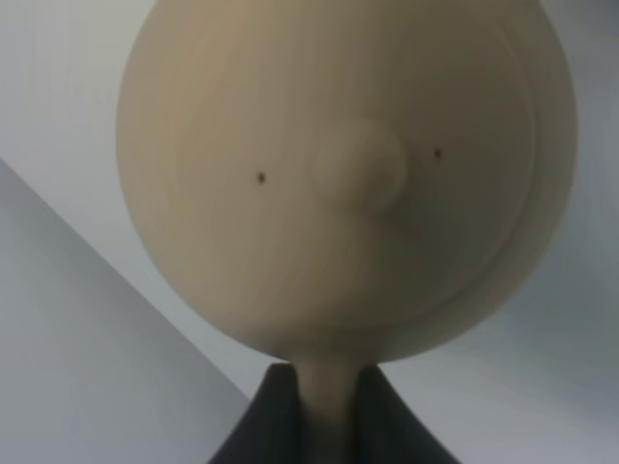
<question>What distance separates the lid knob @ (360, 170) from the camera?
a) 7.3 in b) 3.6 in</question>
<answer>b)</answer>
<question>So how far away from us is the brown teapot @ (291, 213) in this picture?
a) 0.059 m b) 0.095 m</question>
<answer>b)</answer>
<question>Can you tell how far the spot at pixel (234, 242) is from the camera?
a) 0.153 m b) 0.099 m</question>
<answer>b)</answer>
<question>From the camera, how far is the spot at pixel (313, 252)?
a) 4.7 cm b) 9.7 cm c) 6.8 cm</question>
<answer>b)</answer>
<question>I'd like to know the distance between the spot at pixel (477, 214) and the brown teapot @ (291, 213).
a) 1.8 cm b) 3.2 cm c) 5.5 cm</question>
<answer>b)</answer>
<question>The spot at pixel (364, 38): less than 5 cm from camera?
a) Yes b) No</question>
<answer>b)</answer>
